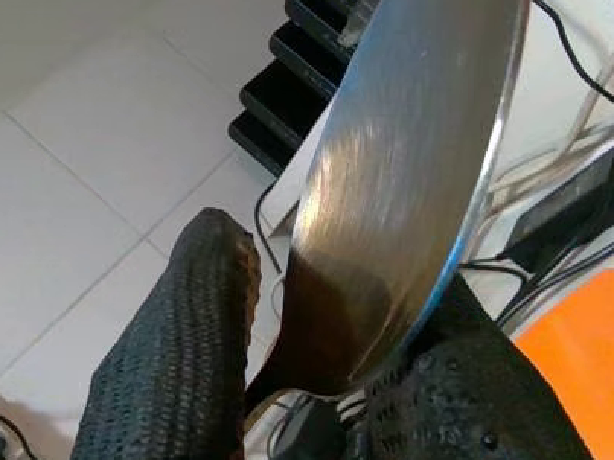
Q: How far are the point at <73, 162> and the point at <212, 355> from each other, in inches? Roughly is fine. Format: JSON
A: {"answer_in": 34}
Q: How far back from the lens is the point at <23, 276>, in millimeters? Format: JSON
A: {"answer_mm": 792}
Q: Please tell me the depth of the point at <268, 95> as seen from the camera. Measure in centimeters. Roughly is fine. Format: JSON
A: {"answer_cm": 77}
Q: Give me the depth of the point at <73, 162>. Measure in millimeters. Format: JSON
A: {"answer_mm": 858}
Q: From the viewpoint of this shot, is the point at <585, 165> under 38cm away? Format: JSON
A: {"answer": false}
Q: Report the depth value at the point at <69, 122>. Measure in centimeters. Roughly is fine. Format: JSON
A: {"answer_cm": 87}
